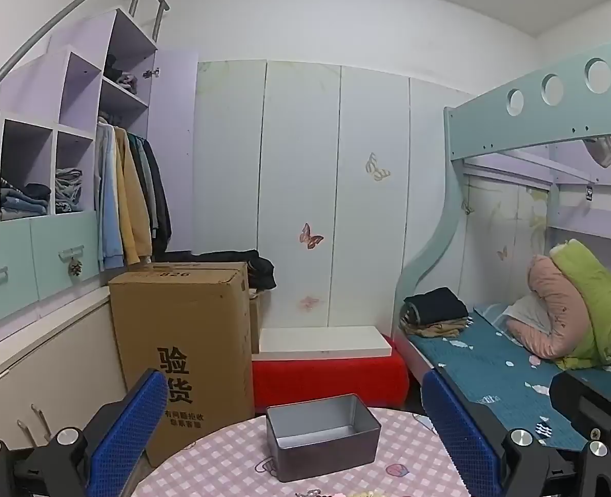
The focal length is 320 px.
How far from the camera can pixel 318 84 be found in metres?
1.568

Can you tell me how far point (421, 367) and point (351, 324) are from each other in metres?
0.522

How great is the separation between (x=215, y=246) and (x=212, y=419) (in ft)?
2.995

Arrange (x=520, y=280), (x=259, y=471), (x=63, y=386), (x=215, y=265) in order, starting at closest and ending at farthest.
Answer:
(x=259, y=471)
(x=63, y=386)
(x=215, y=265)
(x=520, y=280)

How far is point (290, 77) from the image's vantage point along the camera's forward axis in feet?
5.090

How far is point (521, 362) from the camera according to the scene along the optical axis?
1.146m

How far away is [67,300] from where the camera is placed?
0.817m

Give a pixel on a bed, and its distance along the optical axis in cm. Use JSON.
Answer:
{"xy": [501, 364], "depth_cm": 115.0}

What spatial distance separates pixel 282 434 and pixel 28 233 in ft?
2.724

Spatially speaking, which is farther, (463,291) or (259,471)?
(463,291)

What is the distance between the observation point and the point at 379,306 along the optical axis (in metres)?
1.755

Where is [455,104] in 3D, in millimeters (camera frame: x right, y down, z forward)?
(898, -890, 1625)

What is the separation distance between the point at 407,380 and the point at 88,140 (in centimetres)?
178.6

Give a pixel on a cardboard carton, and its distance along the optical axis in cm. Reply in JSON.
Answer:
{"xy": [183, 343], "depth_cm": 93.9}

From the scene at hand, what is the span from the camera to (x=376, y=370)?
1.407 meters

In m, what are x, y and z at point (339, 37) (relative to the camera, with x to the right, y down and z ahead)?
(0.201, -1.229, 1.539)

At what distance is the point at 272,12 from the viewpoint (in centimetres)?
148.3

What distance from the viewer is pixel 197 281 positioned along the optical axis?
92.1cm

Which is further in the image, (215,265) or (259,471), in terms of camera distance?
(215,265)

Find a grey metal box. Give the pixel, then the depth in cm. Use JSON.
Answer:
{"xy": [322, 443], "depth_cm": 34.0}
